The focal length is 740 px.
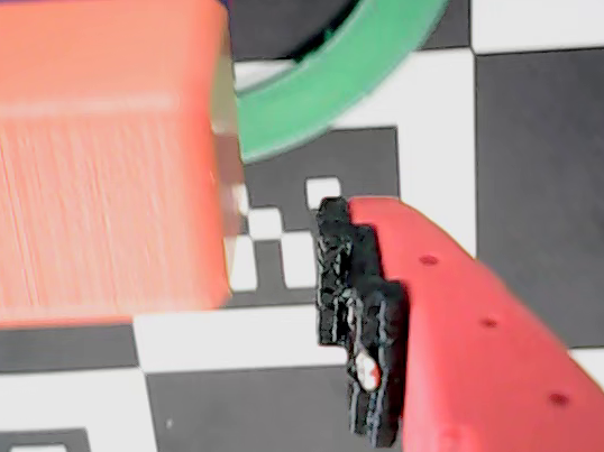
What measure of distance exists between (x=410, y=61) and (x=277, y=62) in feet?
0.074

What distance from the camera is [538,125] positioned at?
0.127 meters

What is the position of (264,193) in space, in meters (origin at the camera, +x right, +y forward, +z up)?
(-0.007, 0.135, 0.006)

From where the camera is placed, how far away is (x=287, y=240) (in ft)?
0.454

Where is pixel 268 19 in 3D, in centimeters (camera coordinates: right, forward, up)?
(-0.6, 12.2, 3.4)

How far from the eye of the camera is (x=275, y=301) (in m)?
0.144

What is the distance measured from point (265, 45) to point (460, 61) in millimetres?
33

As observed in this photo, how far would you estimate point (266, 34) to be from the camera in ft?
0.403

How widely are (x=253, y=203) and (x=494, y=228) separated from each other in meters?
0.045

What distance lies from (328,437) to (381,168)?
0.205 ft

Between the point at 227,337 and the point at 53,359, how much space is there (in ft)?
0.124

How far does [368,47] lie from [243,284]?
0.051 metres

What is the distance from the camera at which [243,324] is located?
0.147 metres

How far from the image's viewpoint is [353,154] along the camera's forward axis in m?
0.131

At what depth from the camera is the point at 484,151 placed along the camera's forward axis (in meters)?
0.129

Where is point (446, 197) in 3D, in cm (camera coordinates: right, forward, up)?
(2.6, 13.3, 0.5)

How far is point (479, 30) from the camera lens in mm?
120

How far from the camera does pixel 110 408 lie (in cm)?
15.8
